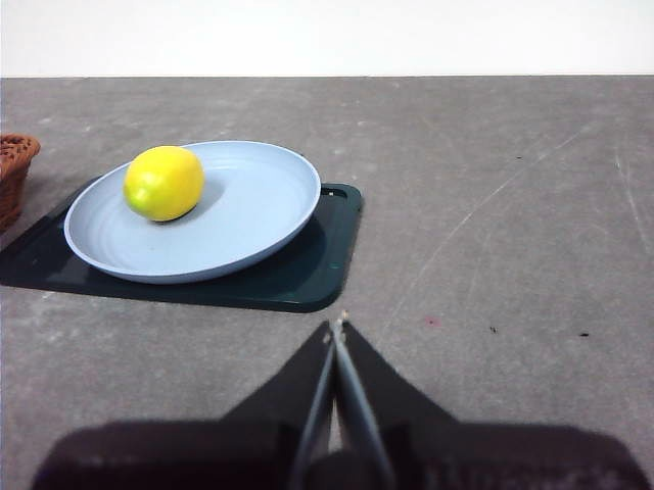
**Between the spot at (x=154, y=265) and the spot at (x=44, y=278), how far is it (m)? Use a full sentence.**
The direct distance between the spot at (x=44, y=278) and the spot at (x=154, y=265) works out to 0.081 metres.

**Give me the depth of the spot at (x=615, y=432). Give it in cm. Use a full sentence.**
The camera is separated from the spot at (x=615, y=432) by 22.7 centimetres.

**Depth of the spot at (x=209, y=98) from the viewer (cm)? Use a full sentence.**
The spot at (x=209, y=98) has a depth from the camera of 66.8 centimetres.

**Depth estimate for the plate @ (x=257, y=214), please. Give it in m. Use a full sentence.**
In this image, the depth of the plate @ (x=257, y=214) is roughly 0.387 metres.

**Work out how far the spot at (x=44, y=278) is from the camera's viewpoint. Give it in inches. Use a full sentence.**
The range from the camera to the spot at (x=44, y=278) is 13.3 inches.

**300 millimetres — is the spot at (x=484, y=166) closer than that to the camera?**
nope

